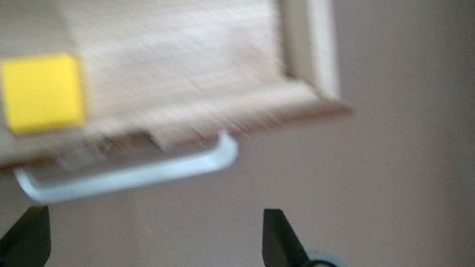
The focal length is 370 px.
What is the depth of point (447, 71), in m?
0.488
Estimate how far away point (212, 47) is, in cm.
31.5
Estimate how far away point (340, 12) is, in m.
0.458
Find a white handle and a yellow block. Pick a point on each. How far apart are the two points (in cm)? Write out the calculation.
White handle: pixel (130, 177), depth ≈ 28.0 cm
Yellow block: pixel (40, 86), depth ≈ 25.5 cm
Difference across the image ≈ 9.2 cm
Depth difference = 28.0 − 25.5 = 2.5 cm
Total distance = √(difference across the image² + depth difference²) = √(9.2² + 2.5²) = 9.5 cm
